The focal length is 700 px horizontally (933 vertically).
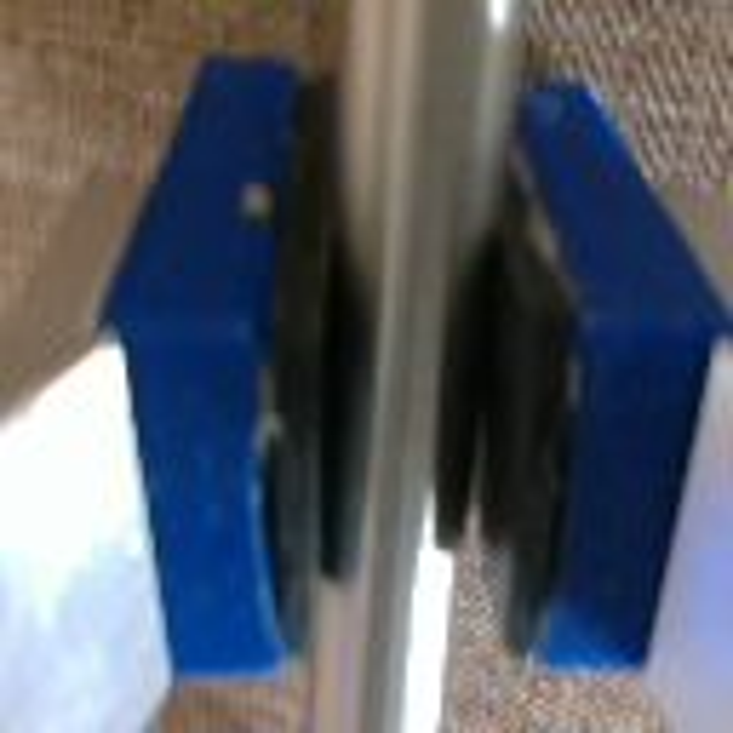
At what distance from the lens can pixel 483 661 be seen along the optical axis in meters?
0.226

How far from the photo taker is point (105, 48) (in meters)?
0.198

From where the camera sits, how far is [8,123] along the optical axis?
20.4 centimetres

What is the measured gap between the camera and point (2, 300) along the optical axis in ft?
0.714

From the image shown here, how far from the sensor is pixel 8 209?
0.698 ft

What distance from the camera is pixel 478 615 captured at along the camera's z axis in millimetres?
224

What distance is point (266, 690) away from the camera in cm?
24.6

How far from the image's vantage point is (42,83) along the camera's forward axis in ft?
0.659
